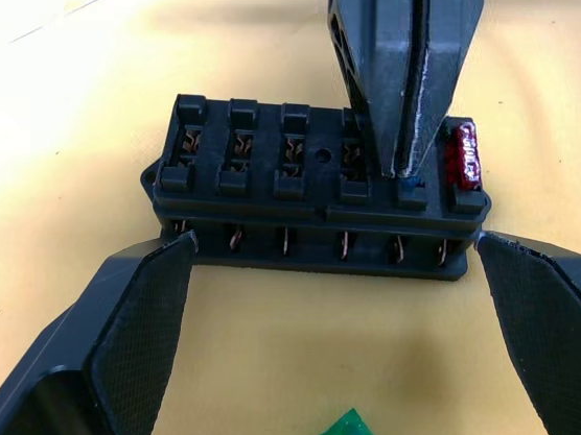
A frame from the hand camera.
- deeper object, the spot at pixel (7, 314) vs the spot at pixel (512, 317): The spot at pixel (7, 314)
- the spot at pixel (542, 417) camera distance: 7.6 cm
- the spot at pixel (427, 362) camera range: 11.3 cm
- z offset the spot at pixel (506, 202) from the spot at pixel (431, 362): 2.4 cm
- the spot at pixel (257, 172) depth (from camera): 11.5 cm
